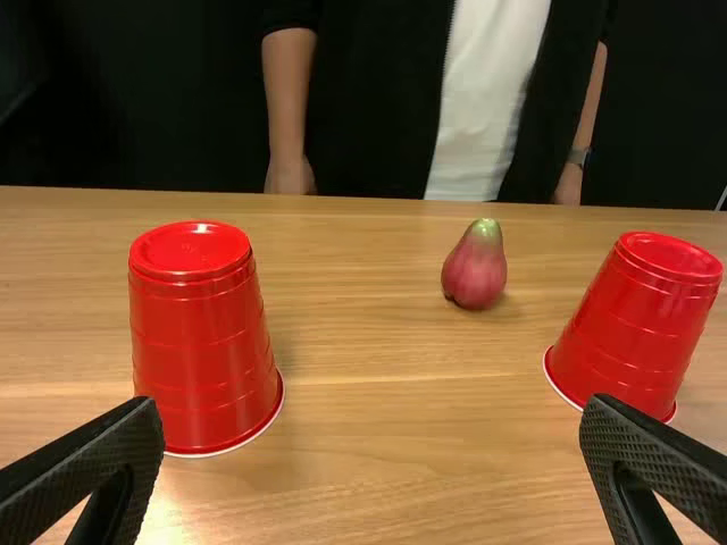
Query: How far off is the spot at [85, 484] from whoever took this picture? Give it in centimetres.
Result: ~6.1 cm.
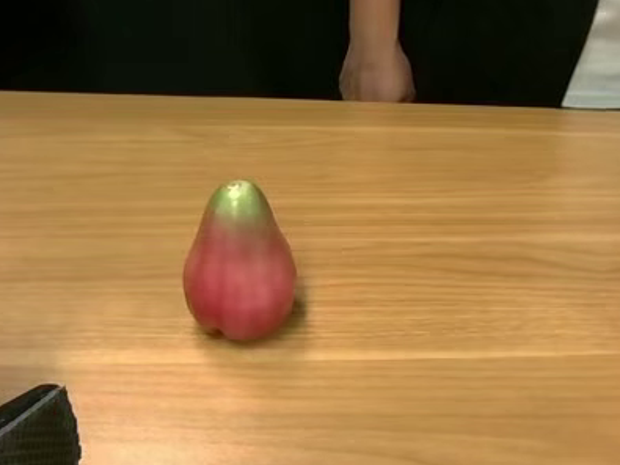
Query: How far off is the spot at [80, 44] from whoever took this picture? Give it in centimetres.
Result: ~69.7 cm.
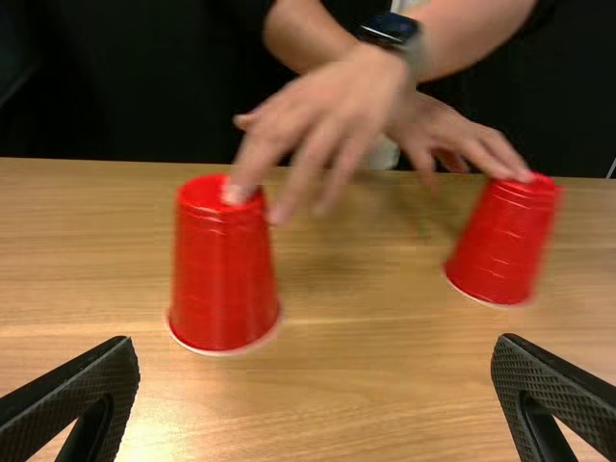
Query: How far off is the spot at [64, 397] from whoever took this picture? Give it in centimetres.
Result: ~6.2 cm.
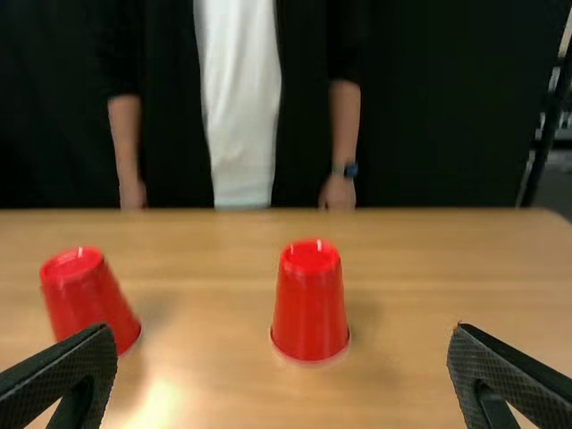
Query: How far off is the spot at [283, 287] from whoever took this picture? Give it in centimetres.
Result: ~35.7 cm.
